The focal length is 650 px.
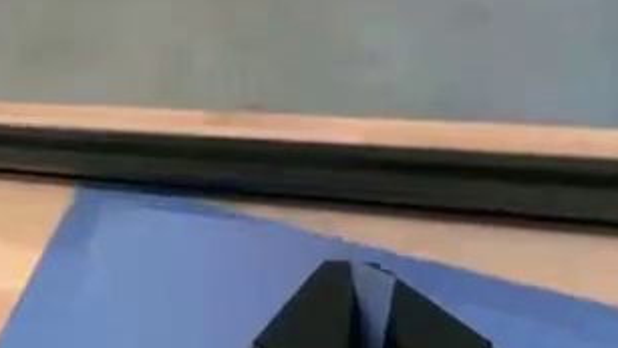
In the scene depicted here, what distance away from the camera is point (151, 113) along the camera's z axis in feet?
0.960

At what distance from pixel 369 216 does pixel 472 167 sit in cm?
4.2

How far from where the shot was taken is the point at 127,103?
1317 mm

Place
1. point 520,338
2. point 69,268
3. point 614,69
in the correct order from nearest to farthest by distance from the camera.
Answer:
point 520,338 → point 69,268 → point 614,69

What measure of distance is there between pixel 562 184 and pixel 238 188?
12.1 cm

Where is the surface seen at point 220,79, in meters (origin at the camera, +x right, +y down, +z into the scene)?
(-0.173, -0.184, 1.282)

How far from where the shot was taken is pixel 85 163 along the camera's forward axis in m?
0.288

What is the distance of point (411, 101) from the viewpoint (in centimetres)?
113.3

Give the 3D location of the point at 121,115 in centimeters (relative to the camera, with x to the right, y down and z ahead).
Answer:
(-8.5, -2.6, 29.7)

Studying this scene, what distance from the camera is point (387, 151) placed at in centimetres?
24.2

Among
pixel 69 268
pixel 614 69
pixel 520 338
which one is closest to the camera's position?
pixel 520 338

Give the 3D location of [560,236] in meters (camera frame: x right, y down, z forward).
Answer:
(0.086, 0.021, 0.223)

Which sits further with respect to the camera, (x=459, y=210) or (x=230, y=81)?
(x=230, y=81)

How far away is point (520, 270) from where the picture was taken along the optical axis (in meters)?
0.221

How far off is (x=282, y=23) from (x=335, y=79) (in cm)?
19.7

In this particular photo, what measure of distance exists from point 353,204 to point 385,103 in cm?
91.4

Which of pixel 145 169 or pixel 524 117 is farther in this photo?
pixel 524 117

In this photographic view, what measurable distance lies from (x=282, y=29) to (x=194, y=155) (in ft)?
3.525

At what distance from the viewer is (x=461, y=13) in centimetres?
120.2

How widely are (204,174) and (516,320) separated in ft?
0.429

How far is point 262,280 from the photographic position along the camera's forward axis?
0.245 meters

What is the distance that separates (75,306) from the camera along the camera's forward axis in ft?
0.860

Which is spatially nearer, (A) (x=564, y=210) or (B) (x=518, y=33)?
(A) (x=564, y=210)
